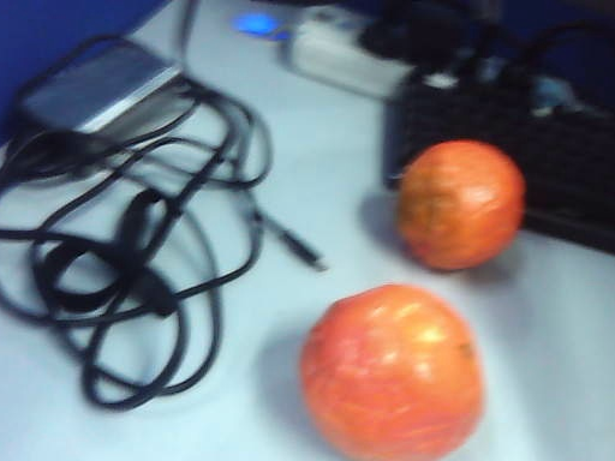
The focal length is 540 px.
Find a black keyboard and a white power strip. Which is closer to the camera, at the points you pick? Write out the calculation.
Black keyboard: at (611, 180), depth ≈ 40.9 cm
White power strip: at (326, 53), depth ≈ 46.3 cm
Comparison: 40.9 < 46.3
Closer: black keyboard
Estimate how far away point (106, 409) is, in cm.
22.9
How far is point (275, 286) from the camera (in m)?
0.302
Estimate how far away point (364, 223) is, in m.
0.359
